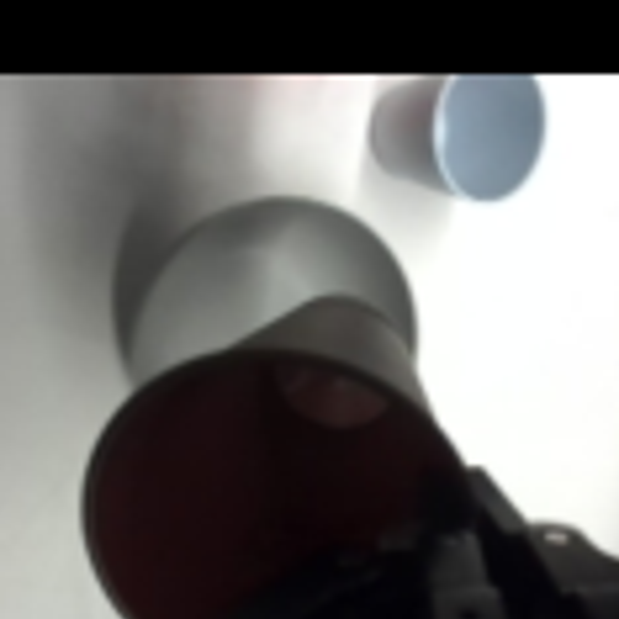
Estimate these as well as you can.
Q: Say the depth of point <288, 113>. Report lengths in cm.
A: I'd estimate 40.8cm.
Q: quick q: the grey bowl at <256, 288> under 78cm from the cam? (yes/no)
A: yes
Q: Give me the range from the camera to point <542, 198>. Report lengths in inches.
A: Roughly 19.9in from the viewpoint.
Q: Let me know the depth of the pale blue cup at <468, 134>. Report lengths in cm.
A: Maybe 43.3cm.
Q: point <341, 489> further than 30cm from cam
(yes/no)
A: no
